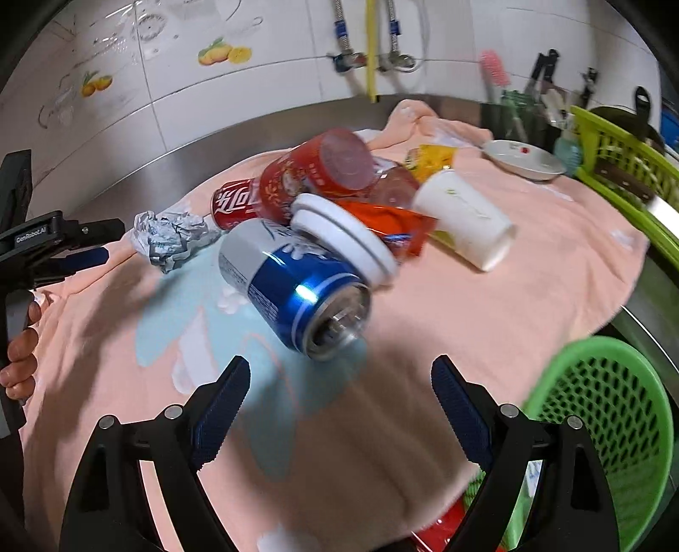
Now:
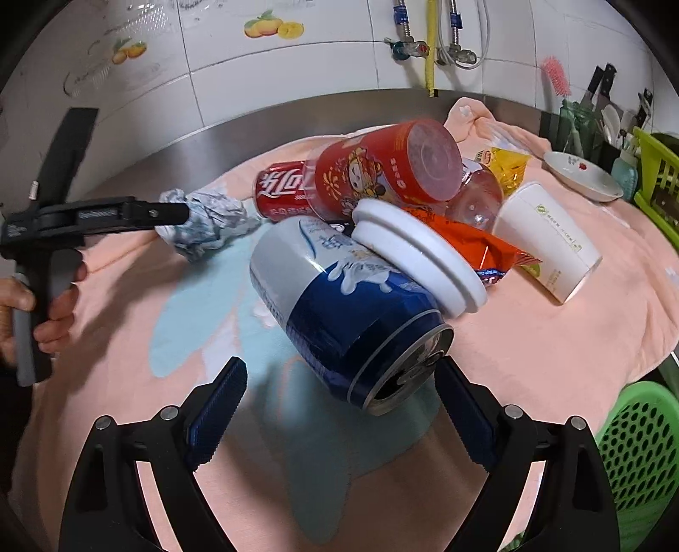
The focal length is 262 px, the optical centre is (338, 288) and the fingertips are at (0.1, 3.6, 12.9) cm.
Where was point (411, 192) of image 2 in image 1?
[329, 187]
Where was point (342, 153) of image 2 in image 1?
[277, 168]
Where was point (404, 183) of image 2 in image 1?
[323, 181]
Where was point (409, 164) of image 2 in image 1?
[324, 165]
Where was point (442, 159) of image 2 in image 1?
[354, 159]
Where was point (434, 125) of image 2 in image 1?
[346, 132]
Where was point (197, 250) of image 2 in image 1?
[168, 261]
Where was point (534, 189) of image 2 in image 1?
[447, 175]
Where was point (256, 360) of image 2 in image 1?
[221, 340]
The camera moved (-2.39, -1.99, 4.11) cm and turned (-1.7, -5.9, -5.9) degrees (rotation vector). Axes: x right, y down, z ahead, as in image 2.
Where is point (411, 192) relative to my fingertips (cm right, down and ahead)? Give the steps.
Same point in image 1: (329, 187)
Lens distortion: too large to triangulate
Estimated depth ≈ 14.4 cm
Right of the camera ≈ 4.3 cm
Down from the camera ≈ -5.7 cm
Offset = (right, down, depth) − fingertips = (4.3, -5.7, 14.4) − (0.1, 3.6, 12.9) = (4.2, -9.3, 1.5) cm
Between the fingers? no
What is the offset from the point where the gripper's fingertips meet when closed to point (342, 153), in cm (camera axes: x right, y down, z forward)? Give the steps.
Same point in image 1: (277, 168)
Lens distortion: too large to triangulate
Estimated depth ≈ 18.0 cm
Right of the camera ≈ 0.3 cm
Down from the camera ≈ -10.3 cm
Offset = (right, down, depth) − fingertips = (0.3, -10.3, 18.0) − (0.1, 3.6, 12.9) = (0.2, -13.9, 5.1) cm
Between the fingers? no
